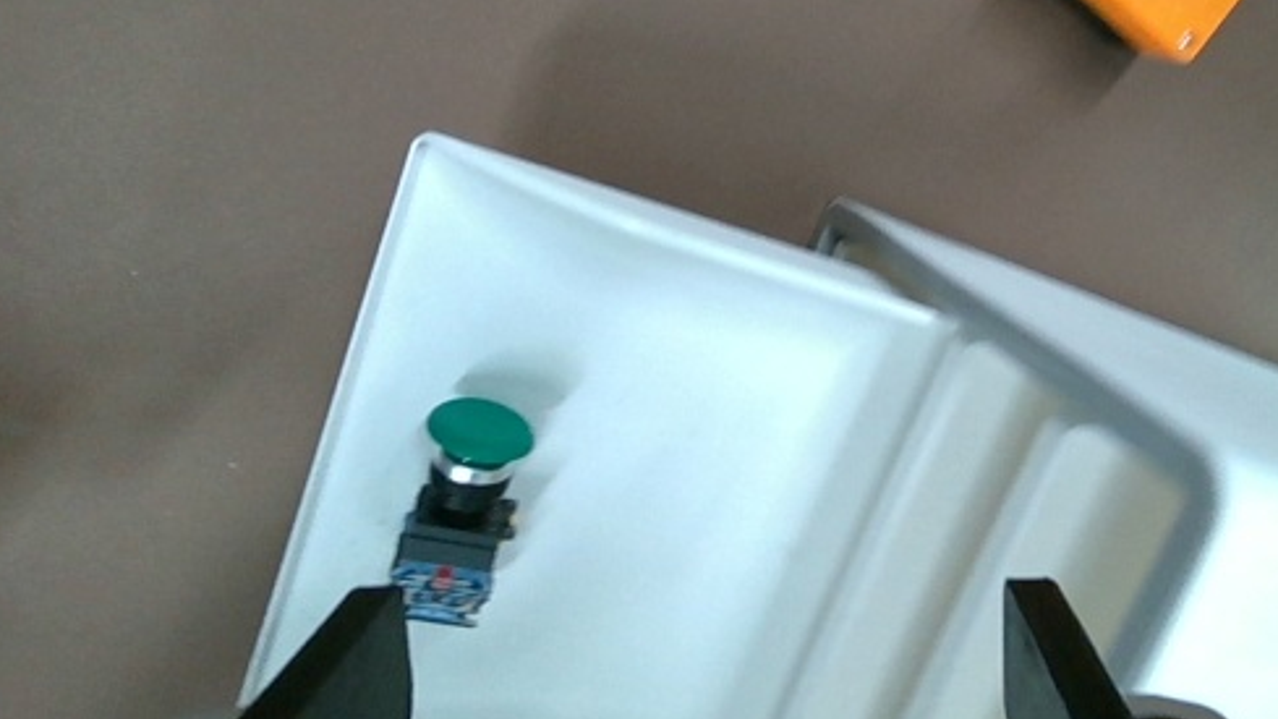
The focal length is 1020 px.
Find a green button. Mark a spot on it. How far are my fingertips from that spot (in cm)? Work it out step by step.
Where the fingertips would meet: pixel (705, 600), depth ≈ 16.4 cm
Green button: pixel (484, 435), depth ≈ 36.1 cm
Ahead = object depth - fingertip depth = 36.1 - 16.4 = 19.7 cm
Right of the fingertips ≈ -9.2 cm
Down from the fingertips ≈ 1.3 cm
Distance = √(ahead² + right² + down²) = √(19.7² + (-9.2)² + 1.3²) = 21.8 cm
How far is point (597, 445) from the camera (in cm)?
39.8
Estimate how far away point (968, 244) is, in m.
0.500
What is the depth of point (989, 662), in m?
0.290
